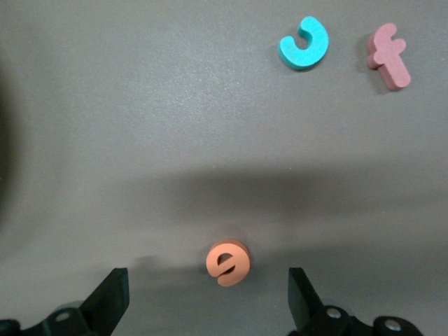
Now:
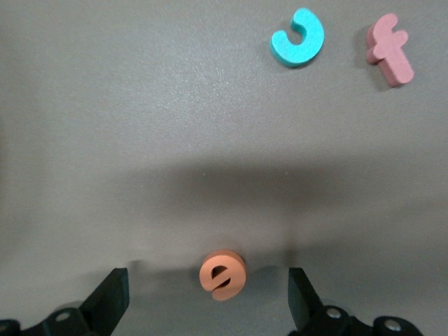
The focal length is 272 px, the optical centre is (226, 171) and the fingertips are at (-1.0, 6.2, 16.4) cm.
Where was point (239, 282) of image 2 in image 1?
[243, 269]
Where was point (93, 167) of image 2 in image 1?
[110, 158]
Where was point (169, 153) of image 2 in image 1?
[181, 147]
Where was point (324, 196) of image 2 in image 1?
[326, 194]
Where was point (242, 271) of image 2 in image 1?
[246, 259]
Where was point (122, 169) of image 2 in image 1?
[137, 161]
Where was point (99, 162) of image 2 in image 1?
[116, 153]
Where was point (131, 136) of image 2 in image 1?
[147, 130]
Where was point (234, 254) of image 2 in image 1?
[239, 243]
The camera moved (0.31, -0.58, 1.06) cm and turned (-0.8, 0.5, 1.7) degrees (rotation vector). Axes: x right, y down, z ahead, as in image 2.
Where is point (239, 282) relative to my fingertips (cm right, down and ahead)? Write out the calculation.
Match in image 1: (243, 269)
Lens distortion: small
Corrected for the turn = (243, 269) rotated by (0.8, -0.5, -1.7) degrees = (243, 264)
Parallax in y = 264 - 282 = -18 px
Pixels from centre = 264 - 171 = 93 px
Depth = (focal length · move down - pixels from centre · move ahead) / parallax = (272 · (-0.58) - 93 · 1.06) / (-18) = (-157.76 - 98.58) / (-18) = -256.34 / (-18) = 14.2 cm
Right of the camera = (x - centre x) · depth / focal length = (239 - 226) · 14.2 / 272 = 0.7 cm
Down from the camera = (y - centre y) · depth / focal length = (282 - 171) · 14.2 / 272 = 5.8 cm
From the fingertips = (right, down, depth) - fingertips = (0.7, 5.8, 14.2) - (-1.0, 6.2, 16.4) = (1.7, -0.4, -2.2) cm
Is that point where the fingertips would close? yes
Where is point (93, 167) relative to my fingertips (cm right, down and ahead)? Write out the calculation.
Match in image 1: (110, 158)
Lens distortion: small
Corrected for the turn = (110, 158) rotated by (0.8, -0.5, -1.7) degrees = (107, 158)
Parallax in x = 107 - 93 = 14 px
Pixels from centre = 107 - 226 = -119 px
Depth = (focal length · move right - pixels from centre · move ahead) / parallax = (272 · 0.31 - (-119) · 1.06) / 14 = (84.32 - (-126.14)) / 14 = 210.46 / 14 = 15.0 cm
Right of the camera = (x - centre x) · depth / focal length = (93 - 226) · 15.0 / 272 = -7.3 cm
Down from the camera = (y - centre y) · depth / focal length = (167 - 171) · 15.0 / 272 = -0.2 cm
From the fingertips = (right, down, depth) - fingertips = (-7.3, -0.2, 15.0) - (-1.0, 6.2, 16.4) = (-6.3, -6.4, -1.4) cm
Is that point where the fingertips would close? no
